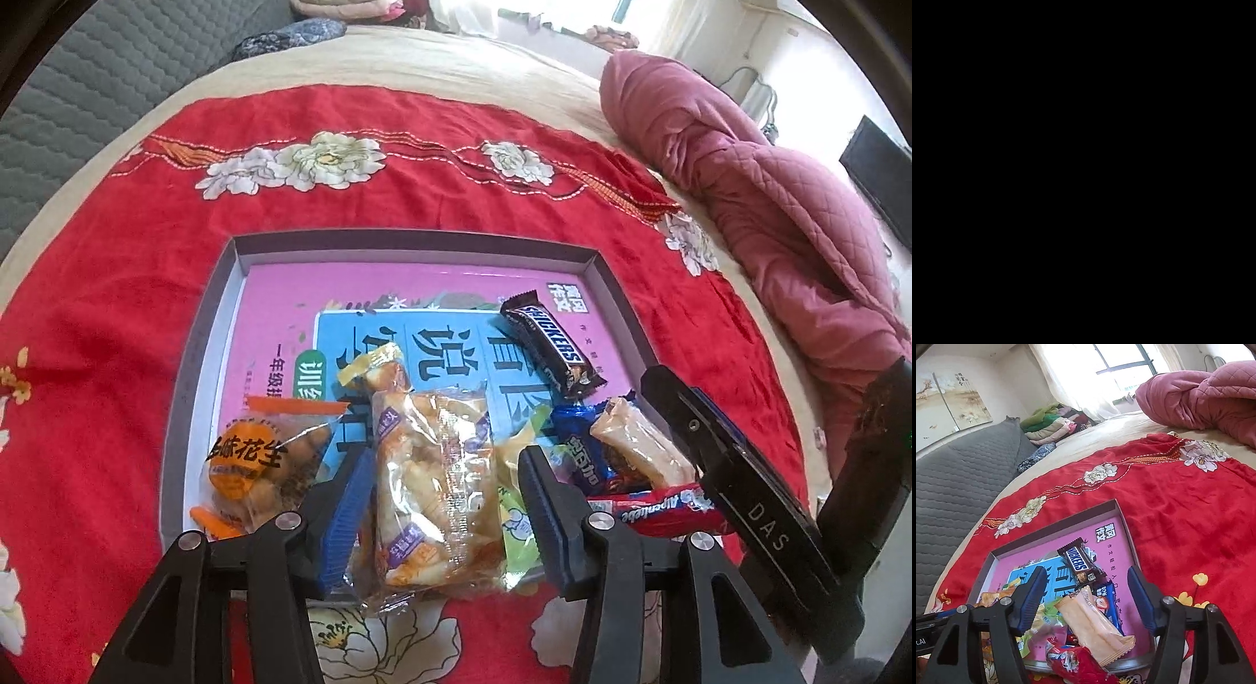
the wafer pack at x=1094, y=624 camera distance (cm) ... 9.6
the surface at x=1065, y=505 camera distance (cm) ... 35.4
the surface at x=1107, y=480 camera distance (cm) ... 36.0
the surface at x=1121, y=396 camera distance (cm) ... 209.1
